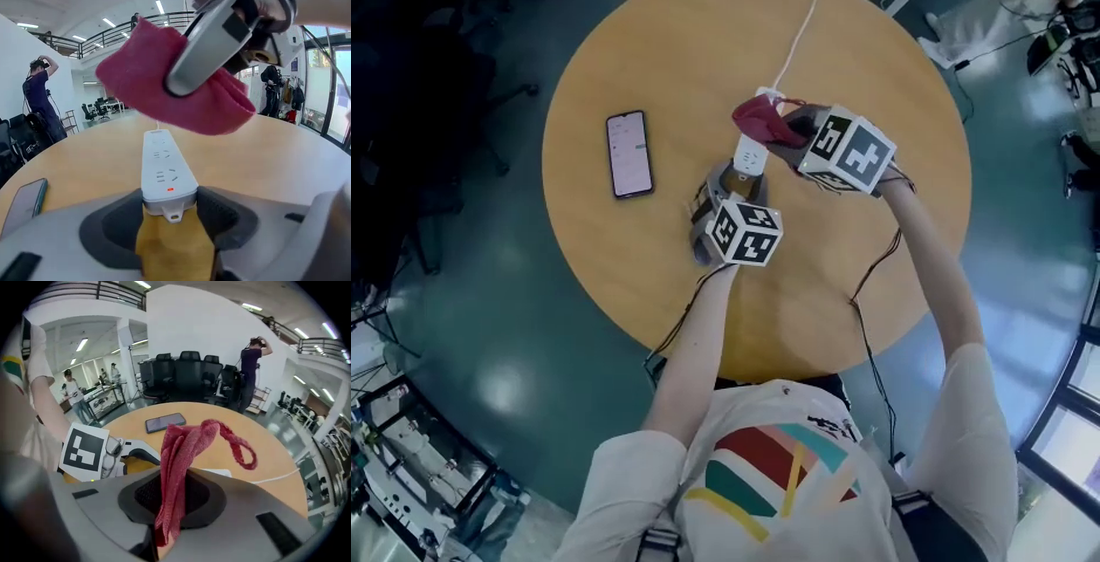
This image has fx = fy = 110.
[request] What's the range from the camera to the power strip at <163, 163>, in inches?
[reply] 4.3
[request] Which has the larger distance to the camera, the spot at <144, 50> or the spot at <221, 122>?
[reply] spot at <221, 122>
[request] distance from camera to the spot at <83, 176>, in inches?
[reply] 6.0
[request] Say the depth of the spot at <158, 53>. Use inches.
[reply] 3.4
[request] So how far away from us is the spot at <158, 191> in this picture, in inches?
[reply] 3.1
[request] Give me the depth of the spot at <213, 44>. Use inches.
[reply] 2.8
